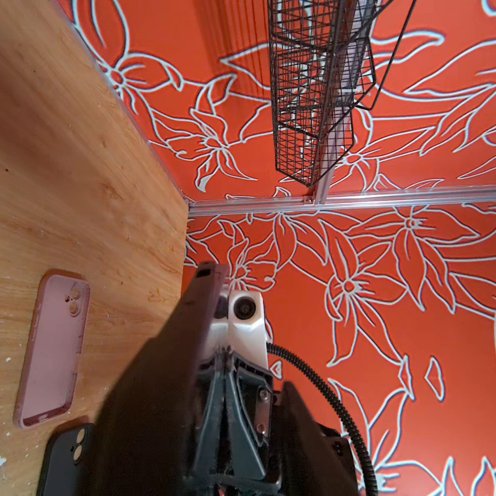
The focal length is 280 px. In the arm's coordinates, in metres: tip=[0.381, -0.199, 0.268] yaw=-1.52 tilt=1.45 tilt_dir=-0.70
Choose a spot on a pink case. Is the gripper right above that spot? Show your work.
Pink case: at (55, 347)
Spot straight below the gripper: left of the image
Offset right in the image ≈ 0.209 m
Offset up in the image ≈ 0.017 m
Image right, in the arm's axes = (cos(yaw), sin(yaw)) = (cos(-1.52), sin(-1.52)) = (0.051, -0.999)
Image up, in the arm's axes = (-sin(yaw), cos(yaw)) = (0.999, 0.051)
Move = offset right * image right + offset up * image up = 0.209 * (0.051, -0.999) + 0.017 * (0.999, 0.051) = (0.028, -0.208) m
New position = tip + move = (0.381, -0.199) + (0.028, -0.208) = (0.409, -0.407) m
Length of the move = sqrt(0.028^2 + (-0.208)^2) = 0.210 m
Lined up (within 0.02 m)? 0.210 >= 0.02, so no
